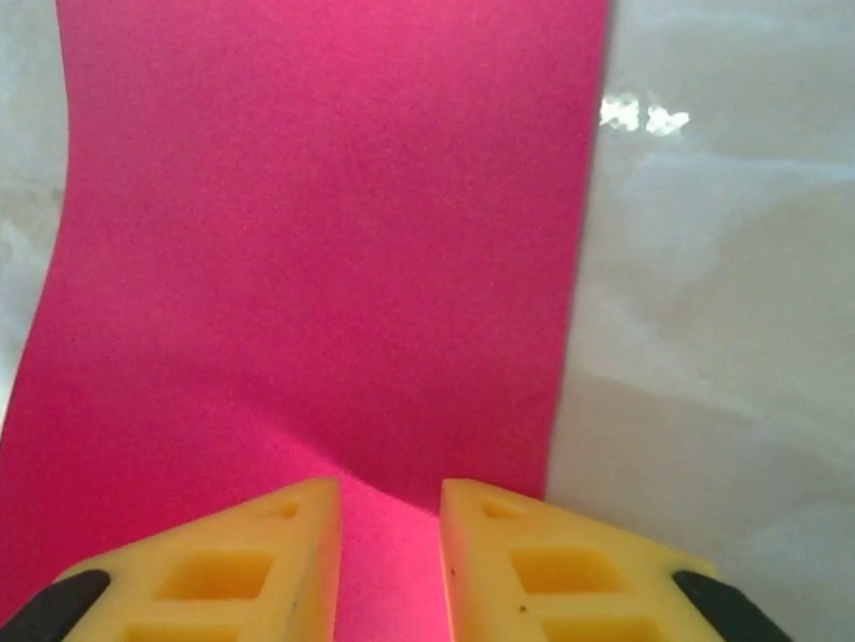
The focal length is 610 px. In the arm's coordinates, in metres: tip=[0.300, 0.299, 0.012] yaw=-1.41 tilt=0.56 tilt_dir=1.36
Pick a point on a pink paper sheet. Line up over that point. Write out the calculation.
Pink paper sheet: at (332, 92)
Going straight down, the gripper lands at: (396, 503)
Gap right in the picture ~ -0.008 m
Gap up in the picture ~ 0.060 m
Picture right, in the arm's axes = (cos(yaw), sin(yaw)) = (cos(-1.41), sin(-1.41)) = (0.160, -0.987)
Picture up, in the arm's axes = (-sin(yaw), cos(yaw)) = (0.987, 0.160)
Move = gap right * picture right + gap up * picture up = -0.008 * (0.160, -0.987) + 0.060 * (0.987, 0.160) = (0.058, 0.017) m
New position = tip + move = (0.300, 0.299) + (0.058, 0.017) = (0.358, 0.316) m
Length of the move = sqrt(0.058**2 + 0.017**2) = 0.060 m
Lined up before the move (within 0.02 m)? 0.060 >= 0.02, so no
